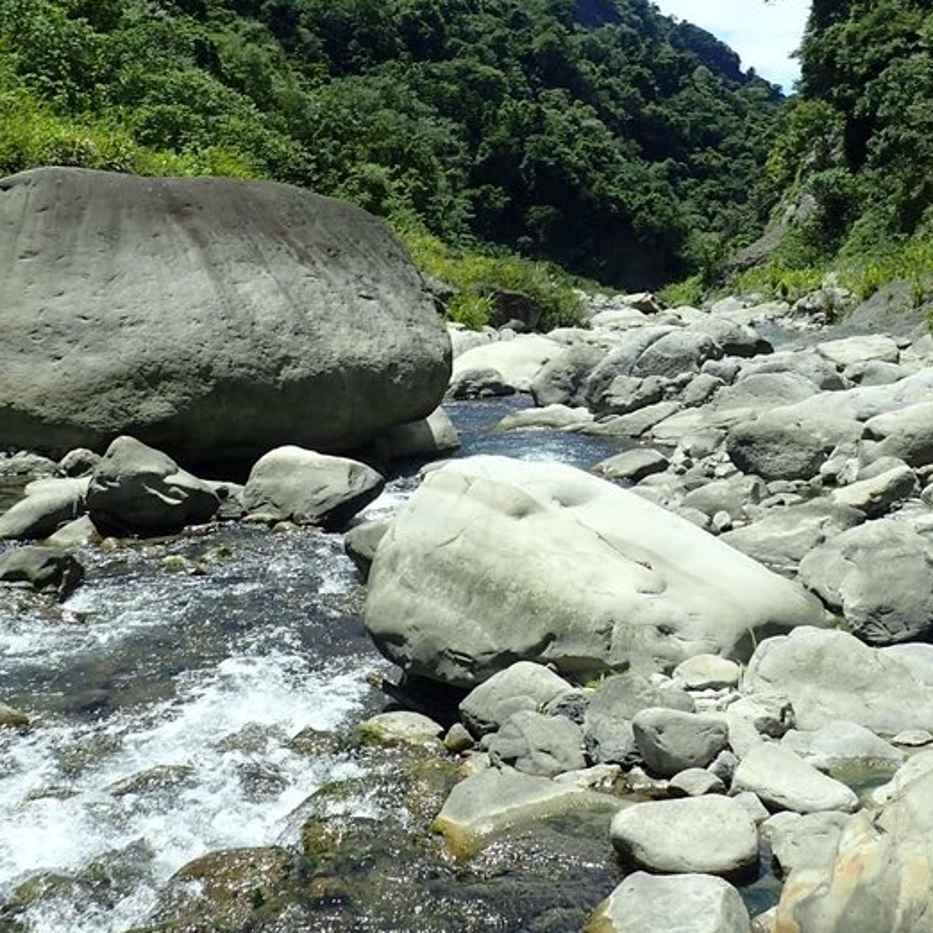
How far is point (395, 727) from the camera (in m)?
5.168
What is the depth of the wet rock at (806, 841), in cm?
388.9
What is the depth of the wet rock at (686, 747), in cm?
452.3
